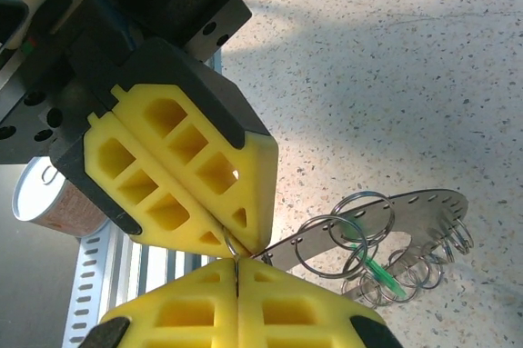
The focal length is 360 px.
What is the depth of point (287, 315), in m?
0.072
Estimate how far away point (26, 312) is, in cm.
35.4
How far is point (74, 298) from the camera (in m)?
0.331
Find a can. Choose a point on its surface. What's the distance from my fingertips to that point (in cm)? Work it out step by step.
Where the fingertips would meet: pixel (238, 278), depth: about 9.3 cm
Can: pixel (46, 201), depth: about 30.8 cm
Ahead = object depth - fingertip depth = 30.8 - 9.3 = 21.5 cm
Right of the fingertips: about -16.4 cm
Down from the fingertips: about 1.3 cm
Straight-line distance = sqrt(ahead^2 + right^2 + down^2) = sqrt(21.5^2 + (-16.4)^2 + 1.3^2) = 27.1 cm
